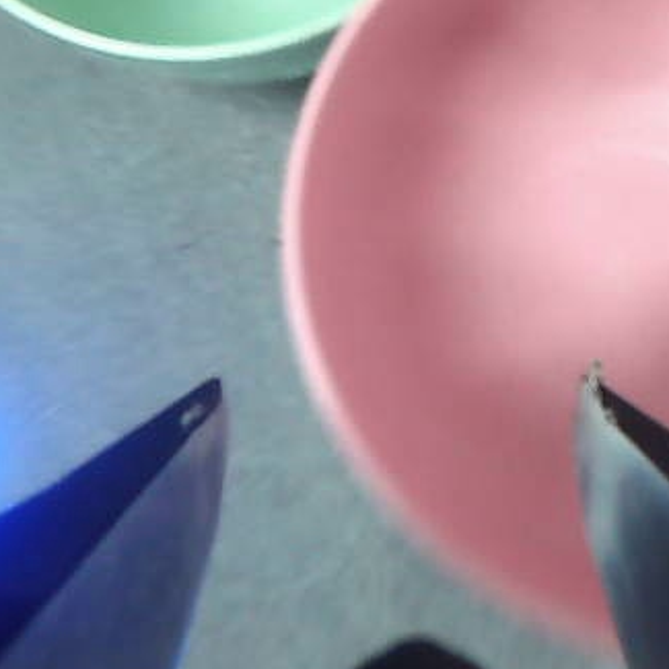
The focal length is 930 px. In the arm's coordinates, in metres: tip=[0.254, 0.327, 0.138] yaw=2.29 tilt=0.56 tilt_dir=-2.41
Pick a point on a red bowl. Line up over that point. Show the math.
Red bowl: at (663, 229)
Going straight down, the gripper lands at: (402, 402)
Error right in the picture ~ 0.068 m
Error up in the picture ~ 0.044 m
Picture right, in the arm's axes = (cos(yaw), sin(yaw)) = (cos(2.29), sin(2.29)) = (-0.659, 0.752)
Picture up, in the arm's axes = (-sin(yaw), cos(yaw)) = (-0.752, -0.659)
Move = error right * picture right + error up * picture up = 0.068 * (-0.659, 0.752) + 0.044 * (-0.752, -0.659) = (-0.078, 0.022) m
New position = tip + move = (0.254, 0.327) + (-0.078, 0.022) = (0.176, 0.349) m
Length of the move = sqrt((-0.078)**2 + 0.022**2) = 0.081 m
Lined up already (within 0.02 m)? 0.081 >= 0.02, so no
